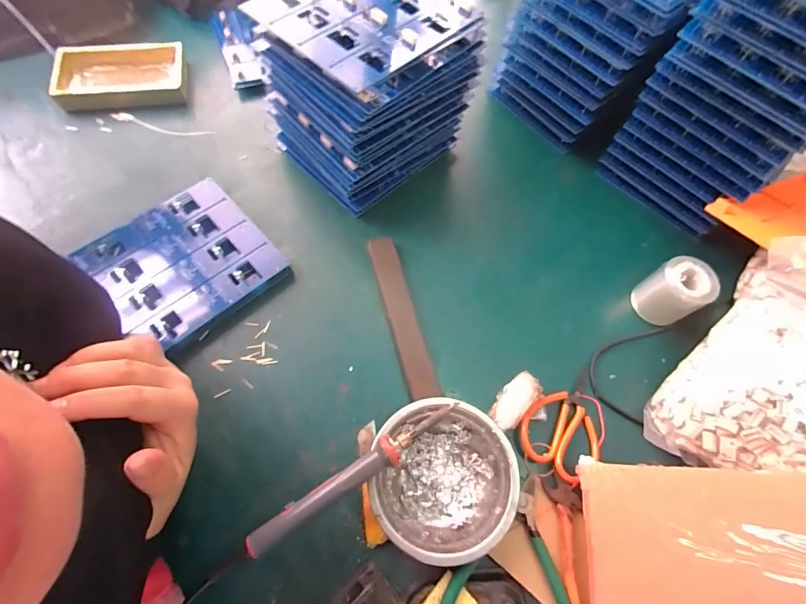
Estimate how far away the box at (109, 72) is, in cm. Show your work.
Endpoints: (49, 81), (187, 74)
Actual size ≈ 19.7 cm
Size in the image = √((187 - 49)² + (81 - 74)²) = 138 px
Focal length ≈ 390 px
Distance = focal length · actual size / size in the image = 390 · 19.7 / 138 = 55.7 cm
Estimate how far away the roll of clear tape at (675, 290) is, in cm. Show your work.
Endpoints: (634, 311), (712, 268)
Actual size ≈ 10.1 cm
Size in the image = √((712 - 634)² + (311 - 268)²) = 89 px
Distance = focal length · actual size / size in the image = 390 · 10.1 / 89 = 44.3 cm
